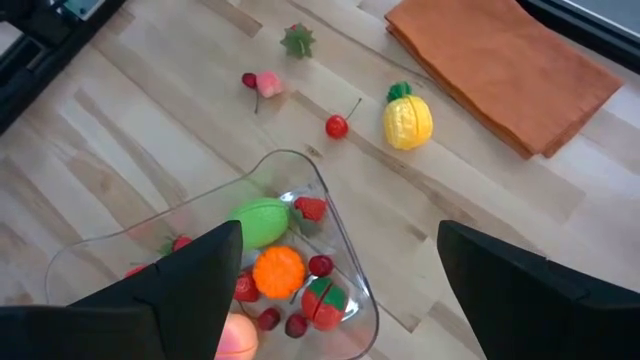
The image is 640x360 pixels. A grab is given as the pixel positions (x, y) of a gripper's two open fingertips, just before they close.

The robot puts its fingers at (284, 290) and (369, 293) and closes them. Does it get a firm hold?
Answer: No

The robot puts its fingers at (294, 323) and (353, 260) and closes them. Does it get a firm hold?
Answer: Yes

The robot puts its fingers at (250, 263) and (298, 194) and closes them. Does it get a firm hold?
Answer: No

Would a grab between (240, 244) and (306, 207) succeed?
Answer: Yes

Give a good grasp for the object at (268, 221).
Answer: [[254, 196], [281, 251]]

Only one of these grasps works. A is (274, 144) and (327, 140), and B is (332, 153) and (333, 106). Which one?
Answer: B

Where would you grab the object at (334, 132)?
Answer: [[318, 134], [356, 124]]

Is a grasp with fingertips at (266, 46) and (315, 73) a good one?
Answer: No

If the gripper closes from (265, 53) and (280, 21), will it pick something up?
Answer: No

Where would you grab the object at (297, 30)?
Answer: [[271, 45], [328, 44]]

